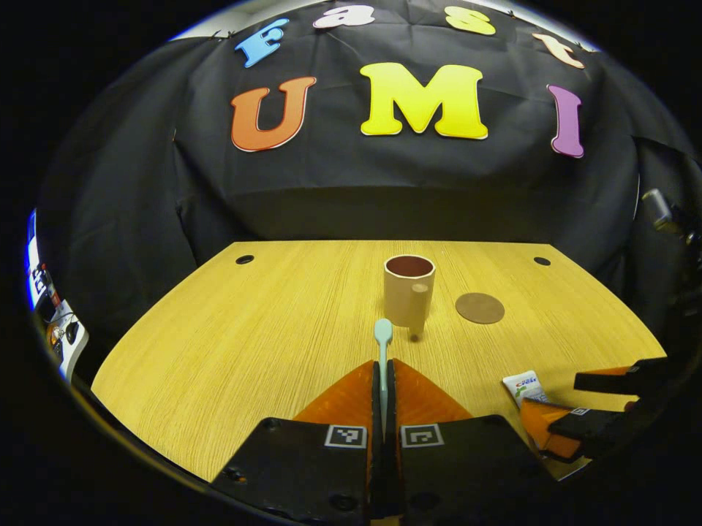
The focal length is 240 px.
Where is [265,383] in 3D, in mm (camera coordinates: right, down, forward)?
(-114, 169, 244)

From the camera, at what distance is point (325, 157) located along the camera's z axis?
1.851ft

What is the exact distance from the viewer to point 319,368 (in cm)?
26.9

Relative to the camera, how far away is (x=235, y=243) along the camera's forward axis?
71.4cm

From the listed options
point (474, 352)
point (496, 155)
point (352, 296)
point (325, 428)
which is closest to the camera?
point (325, 428)

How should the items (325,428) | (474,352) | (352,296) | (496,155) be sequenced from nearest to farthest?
(325,428), (474,352), (352,296), (496,155)

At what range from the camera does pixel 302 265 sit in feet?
1.768

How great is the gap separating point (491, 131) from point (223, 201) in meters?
0.819

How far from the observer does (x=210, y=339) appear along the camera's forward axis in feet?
1.034

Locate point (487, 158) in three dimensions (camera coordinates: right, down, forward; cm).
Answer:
(34.5, -32.0, 48.0)

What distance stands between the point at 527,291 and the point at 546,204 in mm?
367

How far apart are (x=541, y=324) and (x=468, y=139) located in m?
0.521

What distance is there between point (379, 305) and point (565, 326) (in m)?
0.333

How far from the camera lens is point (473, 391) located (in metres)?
0.205

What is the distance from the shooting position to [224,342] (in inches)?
12.20

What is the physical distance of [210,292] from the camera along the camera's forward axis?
1.465 feet

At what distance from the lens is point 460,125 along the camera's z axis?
45.4cm

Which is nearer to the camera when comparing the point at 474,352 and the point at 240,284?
the point at 474,352

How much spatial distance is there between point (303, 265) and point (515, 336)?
459 mm

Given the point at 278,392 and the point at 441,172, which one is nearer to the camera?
the point at 278,392

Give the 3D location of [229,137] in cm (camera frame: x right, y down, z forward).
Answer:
(-39.6, -44.0, 56.1)

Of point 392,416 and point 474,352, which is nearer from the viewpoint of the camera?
point 392,416

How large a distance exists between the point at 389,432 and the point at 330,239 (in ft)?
2.064
